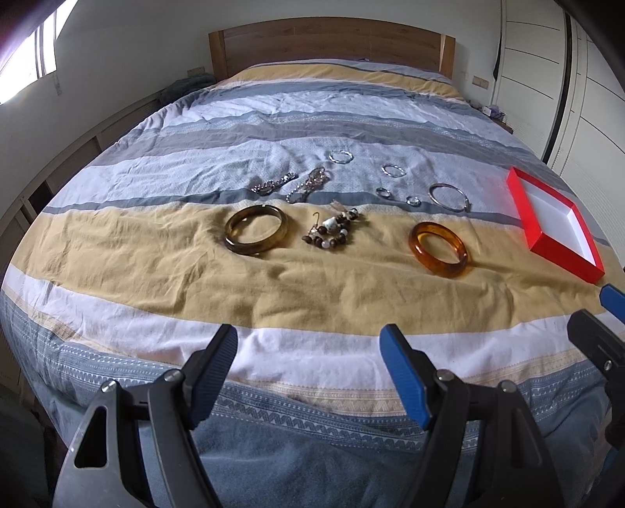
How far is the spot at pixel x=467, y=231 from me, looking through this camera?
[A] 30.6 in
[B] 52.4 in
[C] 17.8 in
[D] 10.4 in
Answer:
D
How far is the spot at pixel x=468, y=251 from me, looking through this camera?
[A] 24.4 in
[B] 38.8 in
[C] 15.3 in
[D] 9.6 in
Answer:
D
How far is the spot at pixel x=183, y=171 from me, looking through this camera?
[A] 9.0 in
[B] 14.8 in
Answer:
B
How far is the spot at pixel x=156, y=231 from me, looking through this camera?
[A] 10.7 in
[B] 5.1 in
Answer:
A
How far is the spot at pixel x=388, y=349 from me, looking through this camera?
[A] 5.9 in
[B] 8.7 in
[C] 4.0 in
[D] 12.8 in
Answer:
C
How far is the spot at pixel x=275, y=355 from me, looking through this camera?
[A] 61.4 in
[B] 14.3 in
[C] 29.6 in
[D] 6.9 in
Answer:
D
